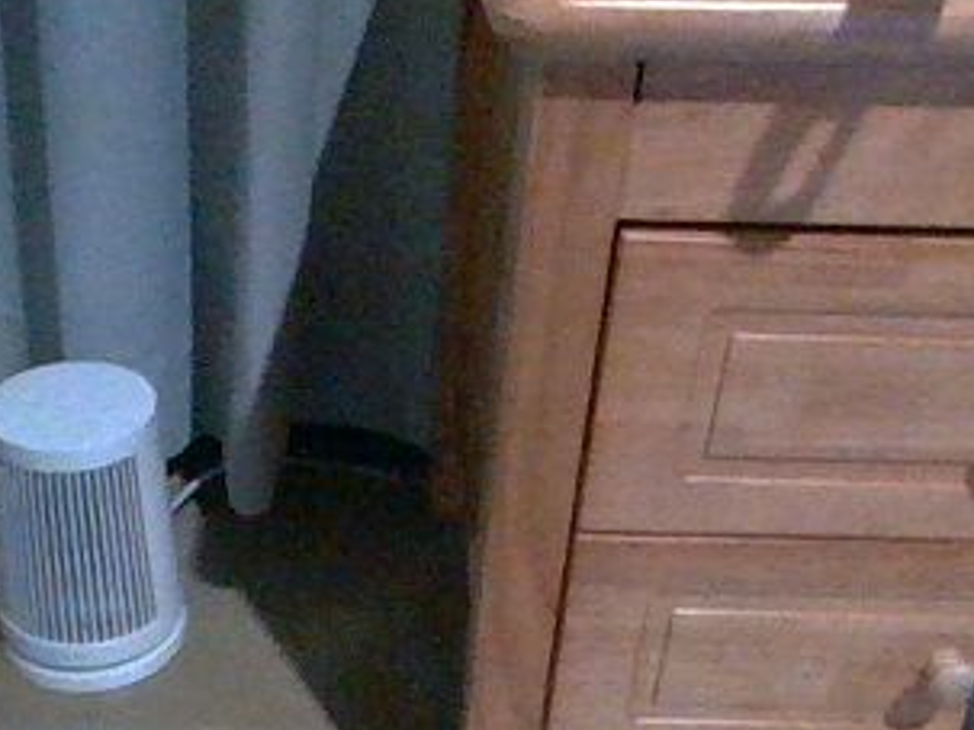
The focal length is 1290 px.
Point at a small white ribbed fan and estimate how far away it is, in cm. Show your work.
Pixel: (81, 529)
Opposite edges: (63, 361), (100, 690)
Size in pixels = sqrt((100 - 63)**2 + (690 - 361)**2) = 331 px
Physical size ~ 22.1 cm
Depth = focal length * physical size / size in pixels = 1290 * 22.1 / 331 = 86.1 cm
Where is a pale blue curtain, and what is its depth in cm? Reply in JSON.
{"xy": [146, 11], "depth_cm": 76.3}
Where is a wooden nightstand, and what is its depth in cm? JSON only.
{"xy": [914, 397], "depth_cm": 51.7}
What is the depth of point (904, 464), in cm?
53.4
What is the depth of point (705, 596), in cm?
58.0
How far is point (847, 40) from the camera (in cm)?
43.7
